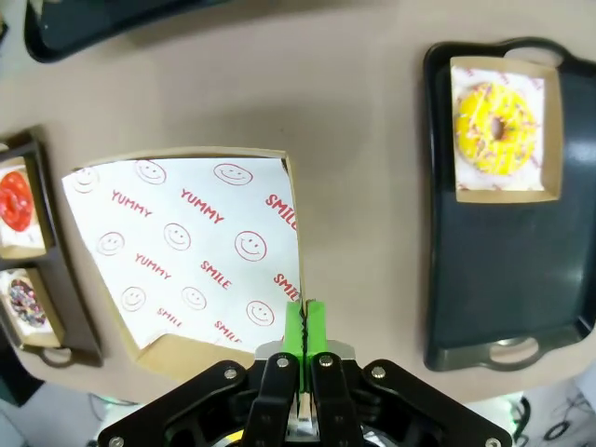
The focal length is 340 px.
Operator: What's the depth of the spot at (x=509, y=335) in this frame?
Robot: About 39 cm.
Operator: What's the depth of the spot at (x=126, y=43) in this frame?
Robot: About 32 cm.
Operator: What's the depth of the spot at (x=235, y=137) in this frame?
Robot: About 35 cm.
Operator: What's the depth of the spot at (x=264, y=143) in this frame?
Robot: About 35 cm.
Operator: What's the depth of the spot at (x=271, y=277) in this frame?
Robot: About 17 cm.
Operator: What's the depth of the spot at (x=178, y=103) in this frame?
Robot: About 34 cm.
